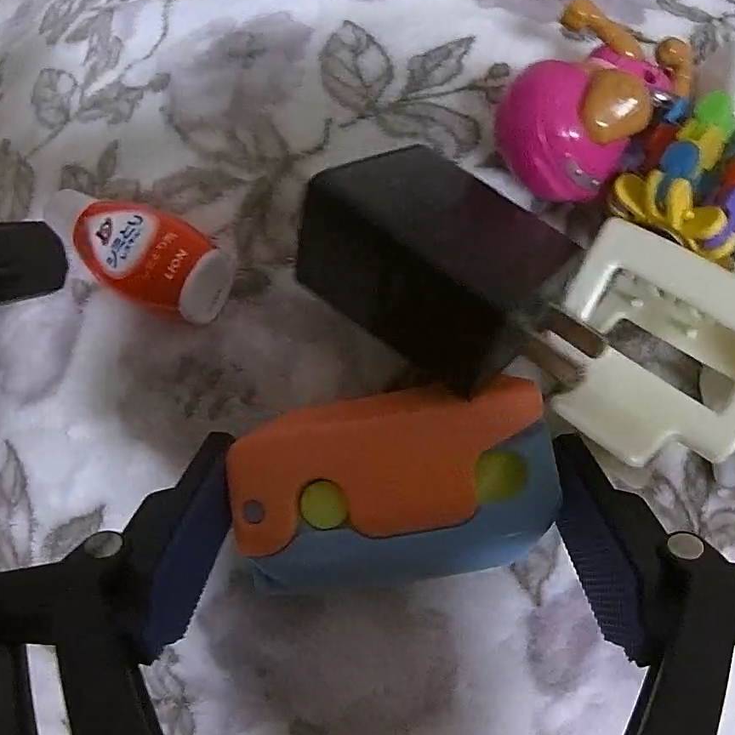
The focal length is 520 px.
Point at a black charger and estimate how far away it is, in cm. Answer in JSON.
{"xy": [422, 254], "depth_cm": 9.5}
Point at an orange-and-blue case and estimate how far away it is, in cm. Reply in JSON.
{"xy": [392, 502], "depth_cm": 9.5}
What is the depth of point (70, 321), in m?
0.146
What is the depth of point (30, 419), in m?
0.135
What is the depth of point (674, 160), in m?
0.106
